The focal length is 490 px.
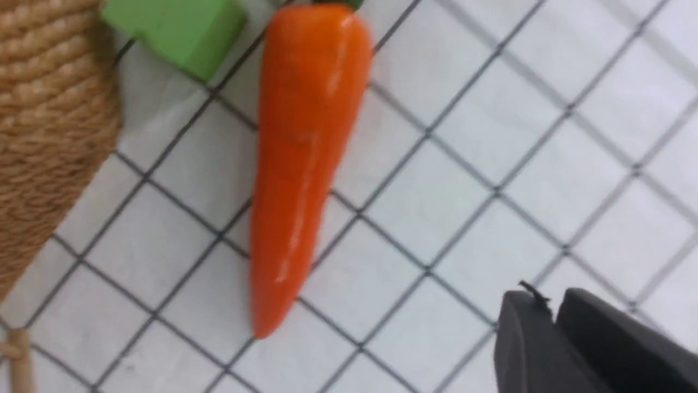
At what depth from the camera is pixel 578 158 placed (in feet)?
0.73

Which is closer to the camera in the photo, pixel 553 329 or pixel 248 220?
pixel 553 329

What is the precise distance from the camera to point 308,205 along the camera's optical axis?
20.0 cm

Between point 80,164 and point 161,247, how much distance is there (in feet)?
0.17

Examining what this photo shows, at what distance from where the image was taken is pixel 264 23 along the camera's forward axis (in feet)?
0.71

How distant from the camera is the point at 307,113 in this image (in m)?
0.19

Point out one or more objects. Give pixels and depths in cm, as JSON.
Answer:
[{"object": "green cube", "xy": [174, 27], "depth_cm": 18.3}, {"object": "orange carrot", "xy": [305, 163], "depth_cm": 19.3}]

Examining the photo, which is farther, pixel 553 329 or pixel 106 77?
pixel 106 77

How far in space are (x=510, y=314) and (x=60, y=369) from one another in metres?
0.23

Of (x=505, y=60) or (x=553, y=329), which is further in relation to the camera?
(x=505, y=60)

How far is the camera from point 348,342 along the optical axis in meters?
0.23

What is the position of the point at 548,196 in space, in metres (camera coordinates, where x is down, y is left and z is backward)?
(-0.003, -0.089, -0.224)

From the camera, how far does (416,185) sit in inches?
8.84

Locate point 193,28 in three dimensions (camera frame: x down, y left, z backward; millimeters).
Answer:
(-65, 59, -184)

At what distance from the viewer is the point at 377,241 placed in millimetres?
227

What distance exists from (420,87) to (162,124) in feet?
0.39

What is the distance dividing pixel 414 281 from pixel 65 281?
16.3cm

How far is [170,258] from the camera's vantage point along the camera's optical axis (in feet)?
0.75
